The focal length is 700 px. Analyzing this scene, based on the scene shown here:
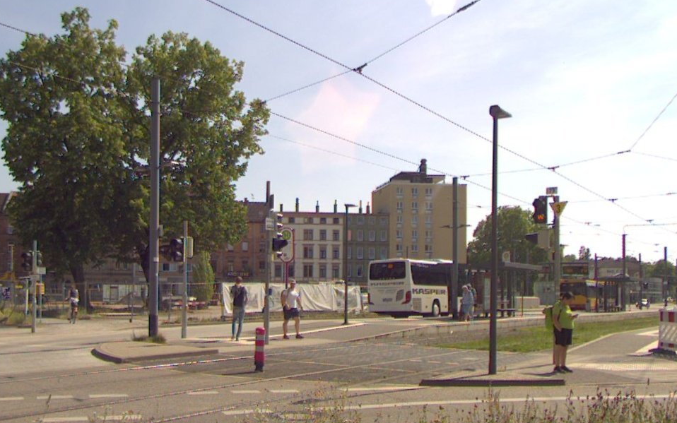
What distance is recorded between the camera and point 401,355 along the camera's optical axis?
1592 cm

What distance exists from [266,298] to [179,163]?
1694 cm

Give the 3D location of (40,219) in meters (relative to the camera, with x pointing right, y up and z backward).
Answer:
(-20.50, -0.38, -45.78)

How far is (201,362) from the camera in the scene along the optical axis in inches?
531

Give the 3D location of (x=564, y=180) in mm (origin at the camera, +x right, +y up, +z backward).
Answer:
(4752, 595, -15908)

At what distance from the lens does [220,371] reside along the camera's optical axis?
11.8 m

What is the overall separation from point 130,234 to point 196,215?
16.8 feet

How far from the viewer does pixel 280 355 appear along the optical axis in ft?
50.3

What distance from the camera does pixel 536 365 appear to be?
1403 centimetres

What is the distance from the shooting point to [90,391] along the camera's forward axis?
926 cm

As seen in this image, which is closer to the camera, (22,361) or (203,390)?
(203,390)

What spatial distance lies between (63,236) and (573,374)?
40923mm

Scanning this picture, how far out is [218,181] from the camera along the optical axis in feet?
163

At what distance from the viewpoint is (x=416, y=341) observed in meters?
20.5

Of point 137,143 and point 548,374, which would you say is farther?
point 137,143

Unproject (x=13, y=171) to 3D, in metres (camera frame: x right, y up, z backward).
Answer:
(-23.51, 2.94, -48.13)

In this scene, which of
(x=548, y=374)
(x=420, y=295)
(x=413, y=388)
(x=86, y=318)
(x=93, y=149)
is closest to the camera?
(x=413, y=388)

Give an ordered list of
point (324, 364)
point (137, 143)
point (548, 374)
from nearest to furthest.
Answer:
point (548, 374) < point (324, 364) < point (137, 143)

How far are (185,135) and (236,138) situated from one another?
396 inches

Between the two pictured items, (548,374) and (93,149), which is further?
(93,149)

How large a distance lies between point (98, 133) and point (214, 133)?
1349 cm

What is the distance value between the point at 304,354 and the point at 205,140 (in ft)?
140

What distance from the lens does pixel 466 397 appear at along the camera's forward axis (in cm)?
970
